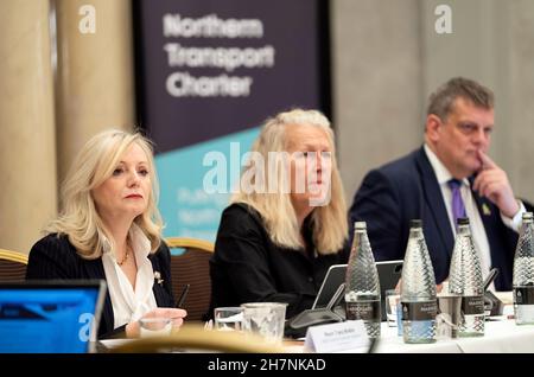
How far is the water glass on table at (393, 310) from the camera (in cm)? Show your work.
Endpoints: (392, 289), (392, 327)
Actual size: about 10.6 cm
Apparent size = 327 - 289 = 38 px
Focal length: about 1950 px
Depth = focal length * actual size / apparent size = 1950 * 10.6 / 38 = 543.9 cm
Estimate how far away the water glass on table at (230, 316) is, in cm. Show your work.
Endpoints: (213, 318), (243, 318)
Actual size: about 6.9 cm
Apparent size = 243 - 213 = 30 px
Depth = focal length * actual size / apparent size = 1950 * 6.9 / 30 = 448.5 cm
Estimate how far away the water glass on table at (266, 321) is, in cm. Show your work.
Endpoints: (242, 321), (285, 321)
Actual size: about 9.8 cm
Apparent size = 285 - 242 = 43 px
Depth = focal length * actual size / apparent size = 1950 * 9.8 / 43 = 444.4 cm
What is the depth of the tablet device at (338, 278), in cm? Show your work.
Endpoints: (312, 307), (401, 261)
Actual size: about 28.4 cm
Apparent size = sqrt((401 - 312)^2 + (307 - 261)^2) = 100 px
Depth = focal length * actual size / apparent size = 1950 * 28.4 / 100 = 553.8 cm
